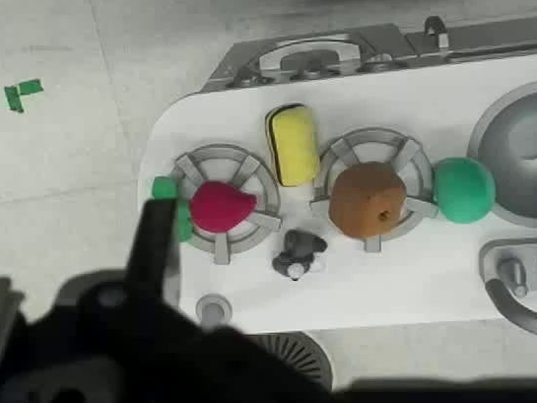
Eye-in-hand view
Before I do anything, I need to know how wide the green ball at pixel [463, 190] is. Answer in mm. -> approx. 68 mm
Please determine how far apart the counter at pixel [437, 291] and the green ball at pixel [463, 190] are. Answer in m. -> approx. 0.161 m
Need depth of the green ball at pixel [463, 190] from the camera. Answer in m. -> approx. 0.747 m
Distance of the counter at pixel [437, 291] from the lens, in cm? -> approx. 85.0 cm
